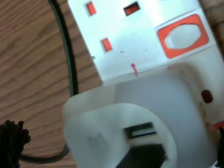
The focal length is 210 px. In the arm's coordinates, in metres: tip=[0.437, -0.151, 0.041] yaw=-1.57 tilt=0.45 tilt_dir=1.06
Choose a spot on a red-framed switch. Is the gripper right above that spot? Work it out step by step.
Red-framed switch: at (180, 36)
Where the gripper would land: (122, 133)
Error right in the image ≈ 0.020 m
Error up in the image ≈ 0.044 m
Image right, in the arm's axes = (cos(yaw), sin(yaw)) = (cos(-1.57), sin(-1.57)) = (0.001, -1.000)
Image up, in the arm's axes = (-sin(yaw), cos(yaw)) = (1.000, 0.001)
Move = error right × image right + error up × image up = 0.020 × (0.001, -1.000) + 0.044 × (1.000, 0.001) = (0.044, -0.020) m
Target = tip + move = (0.437, -0.151) + (0.044, -0.020) = (0.481, -0.171) m
Distance to move = √(0.044² + (-0.020)²) = 0.048 m
Lined up (within 0.02 m)? 0.048 ≥ 0.02, so no
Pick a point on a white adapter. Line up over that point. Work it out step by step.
White adapter: at (131, 112)
Where the gripper would land: (122, 133)
Error right in the image ≈ 0.008 m
Error up in the image ≈ 0.017 m
Image right, in the arm's axes = (cos(yaw), sin(yaw)) = (cos(-1.57), sin(-1.57)) = (0.001, -1.000)
Image up, in the arm's axes = (-sin(yaw), cos(yaw)) = (1.000, 0.001)
Move = error right × image right + error up × image up = 0.008 × (0.001, -1.000) + 0.017 × (1.000, 0.001) = (0.017, -0.008) m
Target = tip + move = (0.437, -0.151) + (0.017, -0.008) = (0.454, -0.159) m
Distance to move = √(0.017² + (-0.008)²) = 0.019 m
Lined up already (within 0.02 m)? 0.019 < 0.02, so yes
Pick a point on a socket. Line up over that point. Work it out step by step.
Socket: at (137, 15)
Where the gripper would land: (122, 133)
Error right in the image ≈ -0.002 m
Error up in the image ≈ 0.054 m
Image right, in the arm's axes = (cos(yaw), sin(yaw)) = (cos(-1.57), sin(-1.57)) = (0.001, -1.000)
Image up, in the arm's axes = (-sin(yaw), cos(yaw)) = (1.000, 0.001)
Move = error right × image right + error up × image up = -0.002 × (0.001, -1.000) + 0.054 × (1.000, 0.001) = (0.054, 0.002) m
Target = tip + move = (0.437, -0.151) + (0.054, 0.002) = (0.491, -0.149) m
Distance to move = √(0.054² + 0.002²) = 0.054 m
Lined up already (within 0.02 m)? 0.054 ≥ 0.02, so no
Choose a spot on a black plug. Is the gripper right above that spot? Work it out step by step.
Black plug: at (144, 155)
Where the gripper would land: (122, 133)
Error right in the image ≈ 0.016 m
Error up in the image ≈ 0.005 m, after correcting for the viewing angle (in raw pixels, the point is below the landing spot)
Image right, in the arm's axes = (cos(yaw), sin(yaw)) = (cos(-1.57), sin(-1.57)) = (0.001, -1.000)
Image up, in the arm's axes = (-sin(yaw), cos(yaw)) = (1.000, 0.001)
Move = error right × image right + error up × image up = 0.016 × (0.001, -1.000) + 0.005 × (1.000, 0.001) = (0.005, -0.016) m
Target = tip + move = (0.437, -0.151) + (0.005, -0.016) = (0.442, -0.167) m
Distance to move = √(0.005² + (-0.016)²) = 0.017 m
Lined up (within 0.02 m)? 0.017 < 0.02, so yes
